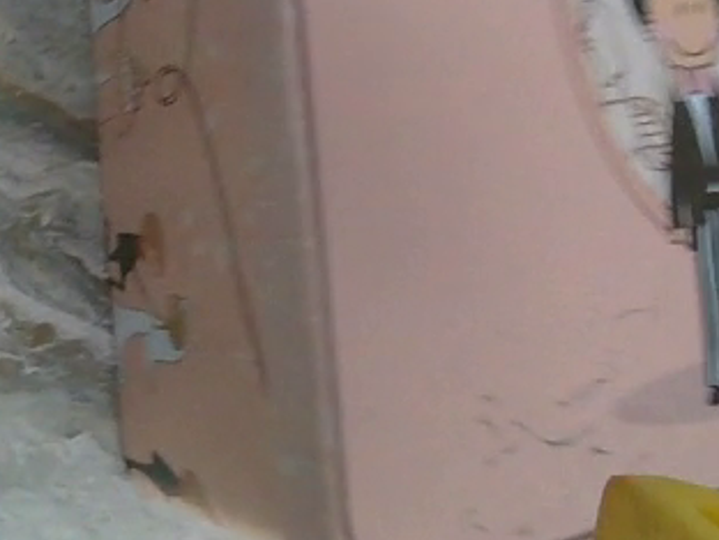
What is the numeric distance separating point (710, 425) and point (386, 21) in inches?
4.10

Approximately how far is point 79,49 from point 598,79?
0.371ft

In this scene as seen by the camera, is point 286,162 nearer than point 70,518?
Yes

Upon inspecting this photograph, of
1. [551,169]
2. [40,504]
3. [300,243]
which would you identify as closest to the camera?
[300,243]

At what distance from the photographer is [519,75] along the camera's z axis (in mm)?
164

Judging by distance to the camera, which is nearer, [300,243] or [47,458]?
[300,243]

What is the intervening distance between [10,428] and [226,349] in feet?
0.205

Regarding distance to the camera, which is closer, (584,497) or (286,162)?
(286,162)

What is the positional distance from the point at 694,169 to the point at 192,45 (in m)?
0.105

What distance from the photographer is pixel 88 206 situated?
0.201 meters

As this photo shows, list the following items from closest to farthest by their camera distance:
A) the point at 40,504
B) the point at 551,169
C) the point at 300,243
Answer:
the point at 300,243
the point at 551,169
the point at 40,504

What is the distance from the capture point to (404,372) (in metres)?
0.146

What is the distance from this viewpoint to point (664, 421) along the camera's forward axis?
0.183 meters

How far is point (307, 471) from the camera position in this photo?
5.55 inches

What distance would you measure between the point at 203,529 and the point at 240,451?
67 millimetres

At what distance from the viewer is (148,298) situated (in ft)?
0.610

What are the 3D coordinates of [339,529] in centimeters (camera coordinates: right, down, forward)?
(-0.3, 3.8, 13.8)

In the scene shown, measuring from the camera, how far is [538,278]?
165 millimetres

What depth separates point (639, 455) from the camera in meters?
0.178

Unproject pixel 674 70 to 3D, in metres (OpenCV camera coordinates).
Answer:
(0.063, -0.041, 0.191)

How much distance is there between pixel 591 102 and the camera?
17.5 cm

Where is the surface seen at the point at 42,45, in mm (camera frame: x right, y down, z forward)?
(-72, -51, 196)

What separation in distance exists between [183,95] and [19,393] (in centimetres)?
7.6
